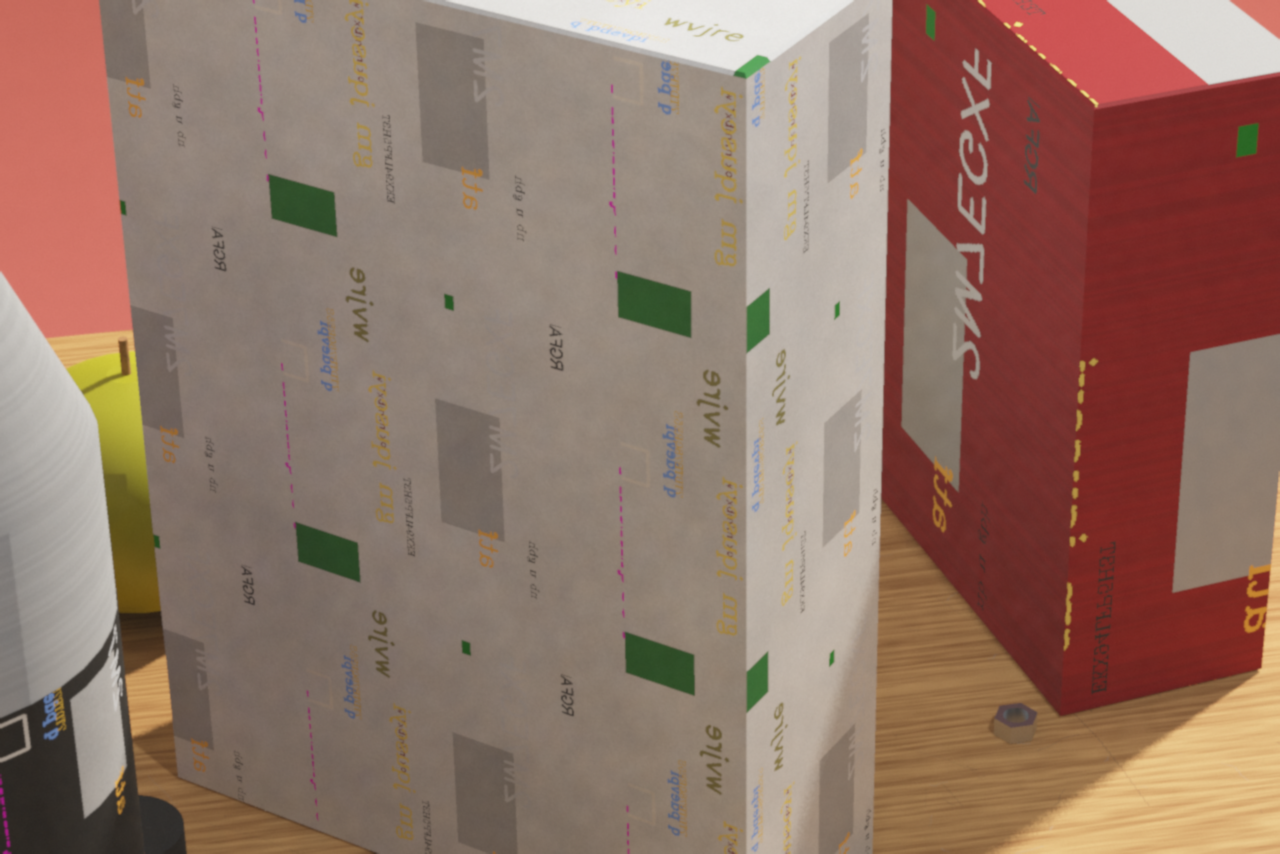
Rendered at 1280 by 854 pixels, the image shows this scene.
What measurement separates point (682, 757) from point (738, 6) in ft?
0.548

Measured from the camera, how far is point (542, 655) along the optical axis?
762 mm

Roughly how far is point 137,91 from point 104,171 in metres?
2.014

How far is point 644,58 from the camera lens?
2.209ft

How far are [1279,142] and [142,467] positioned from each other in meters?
0.290

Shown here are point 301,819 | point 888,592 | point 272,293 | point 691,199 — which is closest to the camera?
point 691,199

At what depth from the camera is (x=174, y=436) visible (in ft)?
2.606

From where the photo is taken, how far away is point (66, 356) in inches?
40.58

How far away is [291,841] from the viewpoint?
0.828 m

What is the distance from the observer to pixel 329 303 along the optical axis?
0.749 metres

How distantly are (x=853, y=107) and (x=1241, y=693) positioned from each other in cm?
23.8

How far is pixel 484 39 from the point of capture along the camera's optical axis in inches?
27.27

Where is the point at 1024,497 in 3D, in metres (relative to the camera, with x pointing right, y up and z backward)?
(0.095, -0.017, -0.860)

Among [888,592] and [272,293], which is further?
[888,592]

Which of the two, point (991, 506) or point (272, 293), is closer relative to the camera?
point (272, 293)

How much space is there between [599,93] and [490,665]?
0.150 m

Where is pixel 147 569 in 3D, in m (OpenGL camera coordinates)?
(-0.124, -0.036, -0.881)

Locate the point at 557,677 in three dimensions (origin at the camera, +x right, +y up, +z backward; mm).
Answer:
(-18, -55, -763)

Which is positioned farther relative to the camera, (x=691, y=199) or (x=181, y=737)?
(x=181, y=737)

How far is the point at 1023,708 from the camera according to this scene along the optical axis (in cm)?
86.1

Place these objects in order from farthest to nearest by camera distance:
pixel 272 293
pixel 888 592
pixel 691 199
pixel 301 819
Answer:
pixel 888 592
pixel 301 819
pixel 272 293
pixel 691 199

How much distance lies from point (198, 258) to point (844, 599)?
160mm

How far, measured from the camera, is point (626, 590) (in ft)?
2.428
